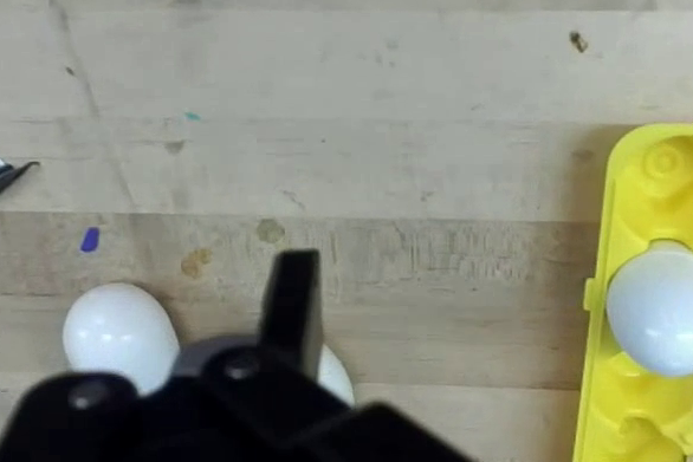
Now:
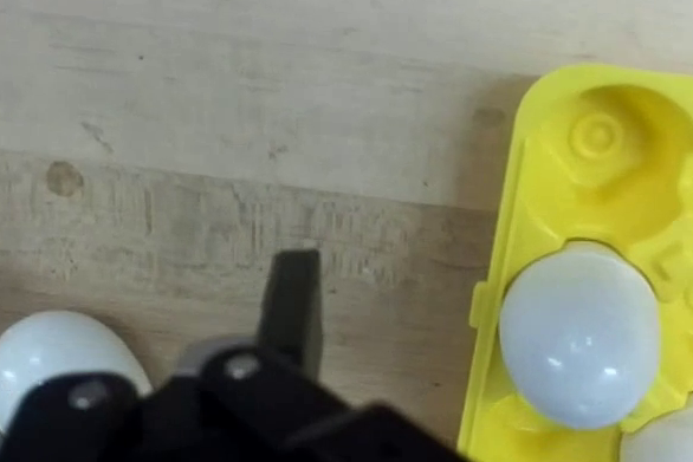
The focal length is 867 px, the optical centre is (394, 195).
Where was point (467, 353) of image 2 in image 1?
[583, 327]
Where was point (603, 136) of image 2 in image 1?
[668, 161]
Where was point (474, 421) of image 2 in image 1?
[593, 372]
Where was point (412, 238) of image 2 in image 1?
[530, 246]
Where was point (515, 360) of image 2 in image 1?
[619, 330]
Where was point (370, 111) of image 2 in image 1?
[494, 161]
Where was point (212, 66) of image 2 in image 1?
[375, 142]
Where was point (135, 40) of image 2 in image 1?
[318, 130]
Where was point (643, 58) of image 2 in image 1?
out of view
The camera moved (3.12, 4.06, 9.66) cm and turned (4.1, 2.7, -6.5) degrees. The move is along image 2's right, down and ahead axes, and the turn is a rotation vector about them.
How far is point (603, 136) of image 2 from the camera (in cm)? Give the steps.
Match in image 1: (668, 161)
Lens distortion: small
With the camera's turn undone = (668, 161) rotated by (-4.1, -2.7, 6.5) degrees = (623, 252)
Shift in y = 252 - 136 = 116 px
Pixels from centre = 252 - 195 = 57 px
Depth = (focal length * move down - pixels from centre * move ahead) / shift = (867 * 4.06 - 57 * 9.66) / 116 = (3520.02 - 550.62) / 116 = 2969.4 / 116 = 25.6 cm
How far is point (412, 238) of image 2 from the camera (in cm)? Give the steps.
Match in image 1: (530, 246)
Lens distortion: small
With the camera's turn undone = (530, 246) rotated by (-4.1, -2.7, 6.5) degrees = (479, 321)
Shift in y = 321 - 238 = 83 px
Pixels from centre = 321 - 195 = 126 px
Depth = (focal length * move down - pixels from centre * move ahead) / shift = (867 * 4.06 - 126 * 9.66) / 83 = (3520.02 - 1217.16) / 83 = 2302.86 / 83 = 27.7 cm
